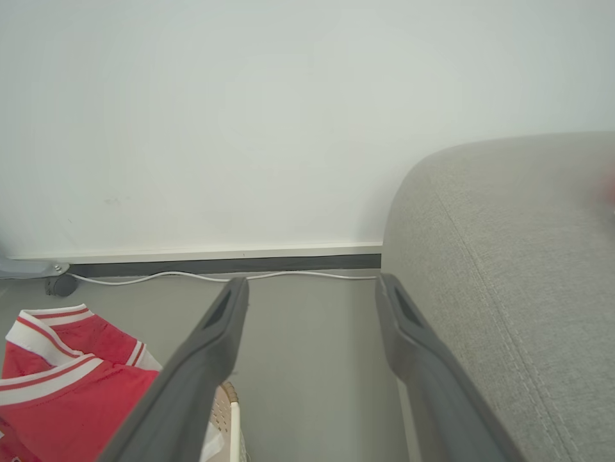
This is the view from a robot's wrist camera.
Which one is closer to the lens, the spot at x=271, y=265 or the spot at x=111, y=70, in this image?
the spot at x=111, y=70
Work out which of the spot at x=138, y=96 and the spot at x=77, y=264 is closer to the camera.
the spot at x=138, y=96
I'd like the distance from the camera to the spot at x=275, y=353. Round it.
about 58 centimetres
Say how far the spot at x=138, y=96 is from the spot at x=193, y=98. Round it.
about 10 centimetres
does the spot at x=526, y=122 exceed 100 centimetres in distance from the camera
(Y/N)
N
